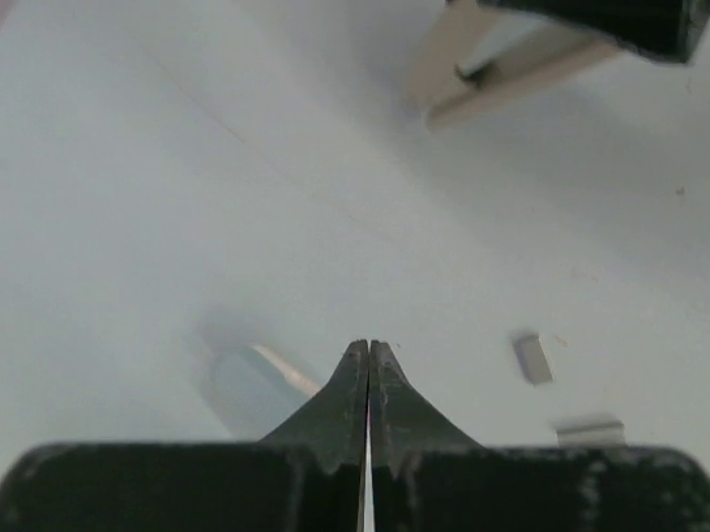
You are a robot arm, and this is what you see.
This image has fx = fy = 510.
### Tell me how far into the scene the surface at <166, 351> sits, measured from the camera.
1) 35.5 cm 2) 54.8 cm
1) 35.5 cm

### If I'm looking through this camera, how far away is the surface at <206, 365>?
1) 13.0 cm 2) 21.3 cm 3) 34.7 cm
3) 34.7 cm

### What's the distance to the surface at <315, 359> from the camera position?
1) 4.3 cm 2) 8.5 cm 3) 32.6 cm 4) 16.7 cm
3) 32.6 cm

